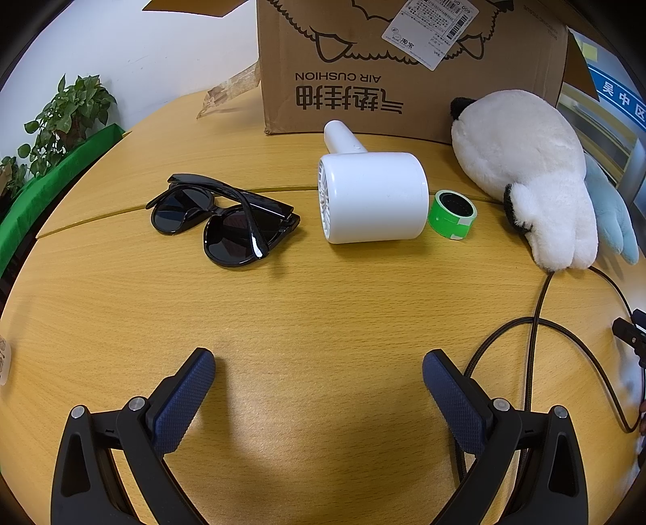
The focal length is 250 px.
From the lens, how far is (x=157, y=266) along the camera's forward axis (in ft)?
0.490

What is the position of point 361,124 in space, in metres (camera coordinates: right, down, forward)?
(0.050, -0.182, 0.258)

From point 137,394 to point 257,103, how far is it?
0.495 meters

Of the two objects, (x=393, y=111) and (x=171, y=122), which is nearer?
(x=393, y=111)

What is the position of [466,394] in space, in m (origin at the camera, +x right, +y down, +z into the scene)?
(0.052, 0.042, 0.069)

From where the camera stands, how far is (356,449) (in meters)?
0.091

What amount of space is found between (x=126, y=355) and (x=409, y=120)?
1.168ft

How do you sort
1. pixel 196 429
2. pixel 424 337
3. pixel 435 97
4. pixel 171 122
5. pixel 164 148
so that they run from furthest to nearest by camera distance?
pixel 171 122 > pixel 164 148 > pixel 435 97 > pixel 424 337 > pixel 196 429

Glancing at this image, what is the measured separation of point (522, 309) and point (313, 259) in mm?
152

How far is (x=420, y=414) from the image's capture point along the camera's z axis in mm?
100

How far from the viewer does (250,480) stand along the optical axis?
3.14 inches

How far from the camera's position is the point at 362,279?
14.6 centimetres

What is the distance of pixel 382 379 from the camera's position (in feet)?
0.365

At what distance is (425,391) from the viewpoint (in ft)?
0.350

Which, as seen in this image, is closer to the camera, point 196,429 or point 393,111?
point 196,429

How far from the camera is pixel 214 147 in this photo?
260mm

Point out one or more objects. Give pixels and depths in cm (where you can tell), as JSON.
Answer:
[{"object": "green tape roll", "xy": [453, 216], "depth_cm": 15.3}, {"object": "potted plant", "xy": [60, 121]}, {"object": "white handheld fan", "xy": [371, 194], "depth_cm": 12.2}, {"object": "white plush toy", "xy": [529, 169]}, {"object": "cardboard box", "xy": [404, 64]}]

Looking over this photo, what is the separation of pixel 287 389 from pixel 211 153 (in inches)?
10.57
